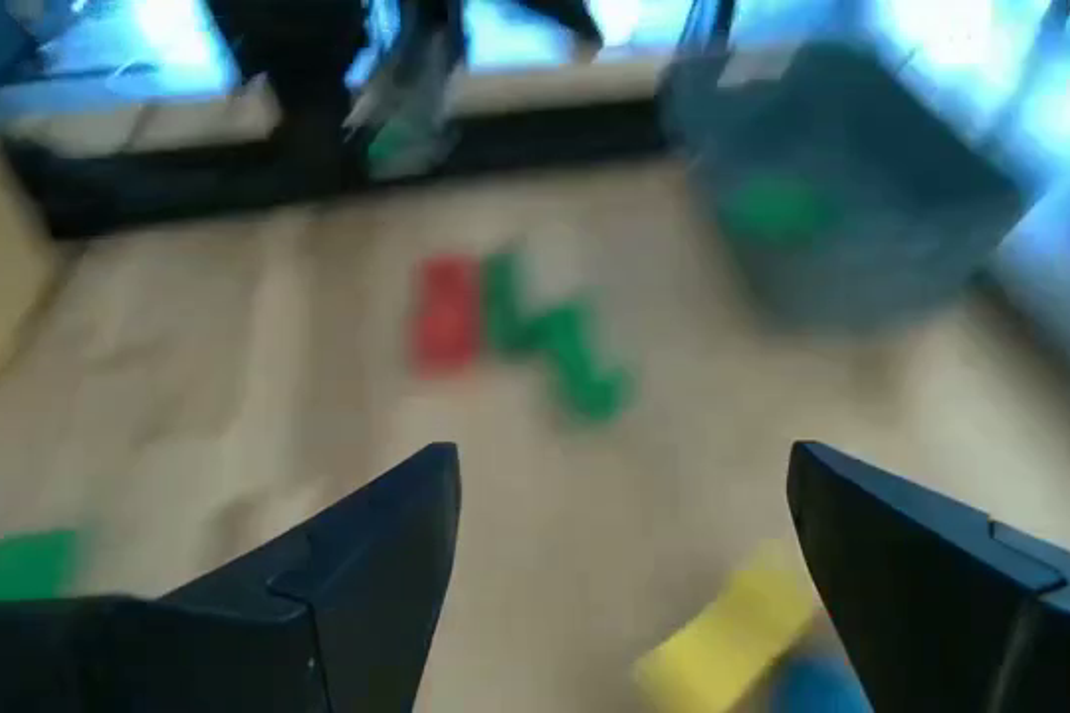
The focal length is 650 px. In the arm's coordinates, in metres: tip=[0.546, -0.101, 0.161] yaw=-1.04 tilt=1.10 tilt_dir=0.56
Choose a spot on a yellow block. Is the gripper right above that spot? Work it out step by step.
Yellow block: at (730, 624)
Going straight down, the gripper lands: below the picture
Gap right in the picture: about 0.040 m
Gap up in the picture: about 0.029 m
Picture right, in the arm's axes = (cos(yaw), sin(yaw)) = (cos(-1.04), sin(-1.04)) = (0.506, -0.862)
Picture up, in the arm's axes = (-sin(yaw), cos(yaw)) = (0.862, 0.506)
Move = gap right * picture right + gap up * picture up = 0.040 * (0.506, -0.862) + 0.029 * (0.862, 0.506) = (0.045, -0.020) m
Goal = tip + move = (0.546, -0.101) + (0.045, -0.020) = (0.591, -0.121) m
Distance to move = sqrt(0.045^2 + (-0.020)^2) = 0.049 m
Lined up (within 0.02 m)? 0.049 >= 0.02, so no
